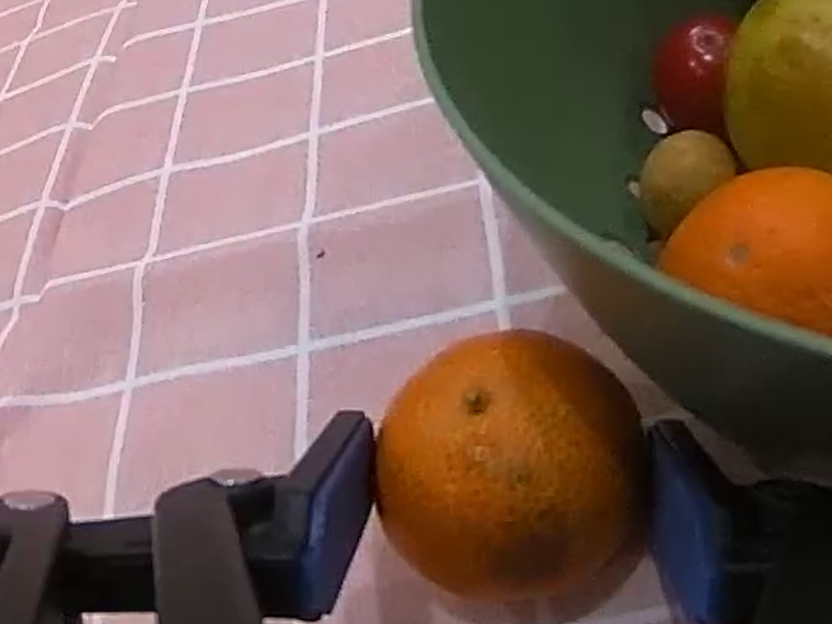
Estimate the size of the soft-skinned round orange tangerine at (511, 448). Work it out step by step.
True size: about 4.0 cm
Edges: (511, 330), (511, 604)
Size in the image = 604 - 330 = 274 px
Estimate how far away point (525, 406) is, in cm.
12.8
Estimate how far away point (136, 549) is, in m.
0.09
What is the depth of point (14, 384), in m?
0.23
